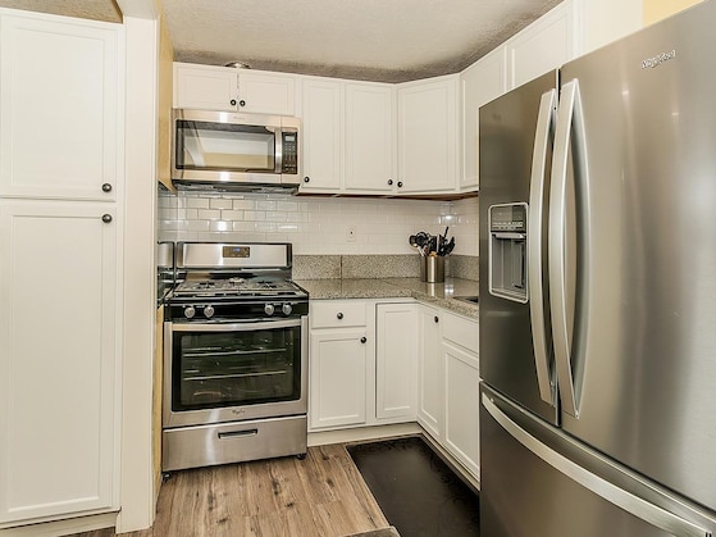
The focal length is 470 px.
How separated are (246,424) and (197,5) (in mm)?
2050

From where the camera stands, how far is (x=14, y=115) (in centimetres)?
177

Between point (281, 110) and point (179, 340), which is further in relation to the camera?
point (281, 110)

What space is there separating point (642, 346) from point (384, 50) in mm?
2283

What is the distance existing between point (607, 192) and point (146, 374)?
1.79 m

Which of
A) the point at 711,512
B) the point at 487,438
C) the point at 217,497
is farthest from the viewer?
the point at 217,497

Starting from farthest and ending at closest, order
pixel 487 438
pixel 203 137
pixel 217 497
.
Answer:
1. pixel 203 137
2. pixel 217 497
3. pixel 487 438

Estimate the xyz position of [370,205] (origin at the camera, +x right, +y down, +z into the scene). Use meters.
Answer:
(0.09, -0.44, 3.29)

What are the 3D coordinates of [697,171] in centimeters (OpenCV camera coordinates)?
(66, -19, 90)

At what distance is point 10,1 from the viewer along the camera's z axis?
2.23 m

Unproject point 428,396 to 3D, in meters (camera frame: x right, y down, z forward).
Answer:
(0.39, 0.71, 2.59)

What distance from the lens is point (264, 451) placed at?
8.04ft

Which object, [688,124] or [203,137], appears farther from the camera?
[203,137]

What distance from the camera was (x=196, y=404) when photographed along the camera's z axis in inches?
92.3

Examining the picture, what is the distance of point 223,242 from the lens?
295cm

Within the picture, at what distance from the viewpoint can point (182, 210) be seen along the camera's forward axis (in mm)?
2945

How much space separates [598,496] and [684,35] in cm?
103

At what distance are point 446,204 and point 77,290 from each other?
7.85 feet

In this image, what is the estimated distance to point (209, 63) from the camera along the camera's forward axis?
2.95 metres

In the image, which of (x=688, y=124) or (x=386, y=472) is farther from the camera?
(x=386, y=472)

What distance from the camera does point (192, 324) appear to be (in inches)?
91.0

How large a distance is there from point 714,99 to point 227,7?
2.08 m

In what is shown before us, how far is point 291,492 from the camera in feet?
7.18
